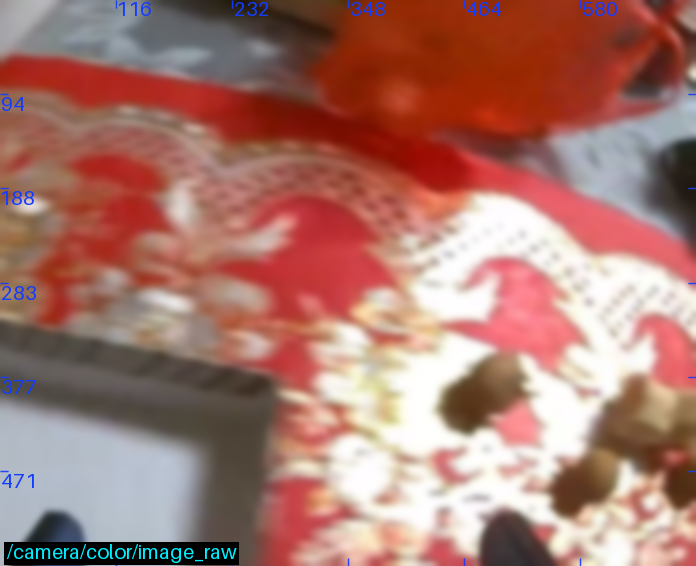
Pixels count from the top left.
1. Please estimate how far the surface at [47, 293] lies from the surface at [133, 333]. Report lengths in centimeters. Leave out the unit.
4.4
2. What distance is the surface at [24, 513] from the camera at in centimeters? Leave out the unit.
16.9
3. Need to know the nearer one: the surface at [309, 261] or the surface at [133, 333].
surface at [133, 333]
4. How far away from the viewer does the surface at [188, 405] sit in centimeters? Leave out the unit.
19.8
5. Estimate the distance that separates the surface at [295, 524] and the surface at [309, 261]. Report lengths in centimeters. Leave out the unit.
11.9
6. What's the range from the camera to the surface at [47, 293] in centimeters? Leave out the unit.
22.2
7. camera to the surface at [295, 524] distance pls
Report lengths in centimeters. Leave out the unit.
19.6
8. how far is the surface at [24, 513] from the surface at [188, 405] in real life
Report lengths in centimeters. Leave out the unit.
7.4
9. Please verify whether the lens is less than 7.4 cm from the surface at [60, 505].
No.
